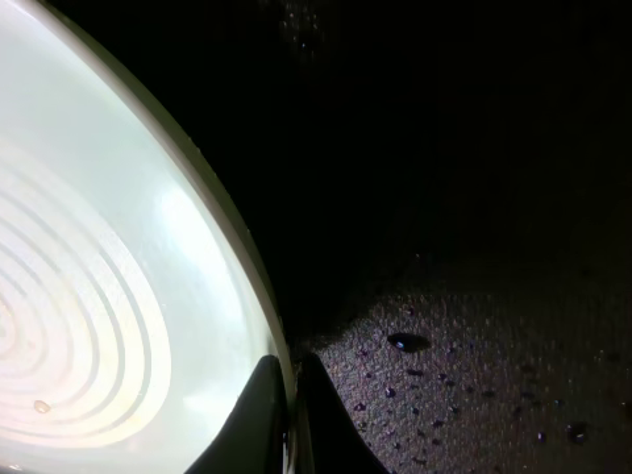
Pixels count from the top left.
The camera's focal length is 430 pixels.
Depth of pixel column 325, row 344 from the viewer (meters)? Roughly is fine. 0.10 m
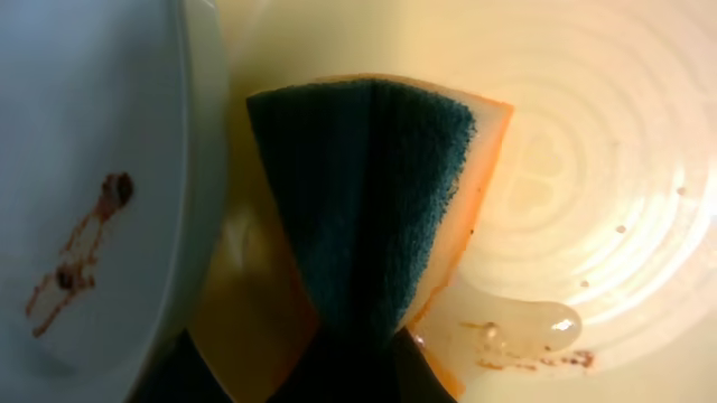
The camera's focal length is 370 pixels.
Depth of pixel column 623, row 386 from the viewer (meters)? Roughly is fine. 0.09 m
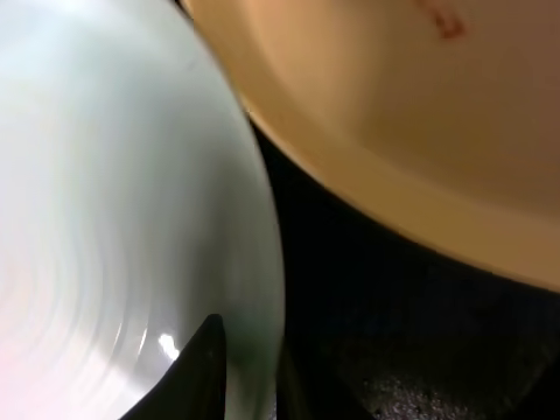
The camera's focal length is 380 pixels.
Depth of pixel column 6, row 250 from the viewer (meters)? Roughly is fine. 0.10 m
